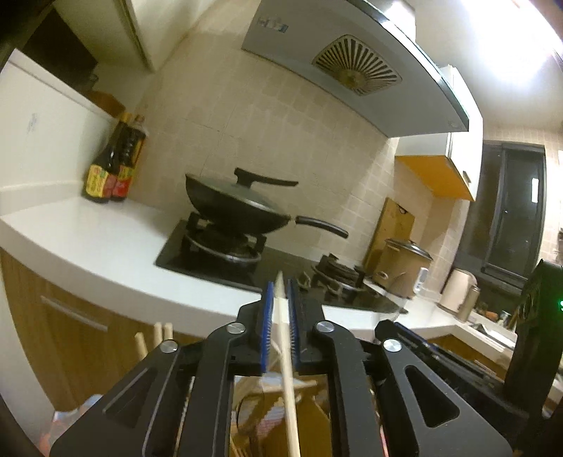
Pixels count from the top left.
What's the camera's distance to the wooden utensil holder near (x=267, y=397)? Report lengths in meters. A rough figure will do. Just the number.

0.13

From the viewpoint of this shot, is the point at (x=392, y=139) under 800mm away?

no

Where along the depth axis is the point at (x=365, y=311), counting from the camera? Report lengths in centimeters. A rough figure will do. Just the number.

50

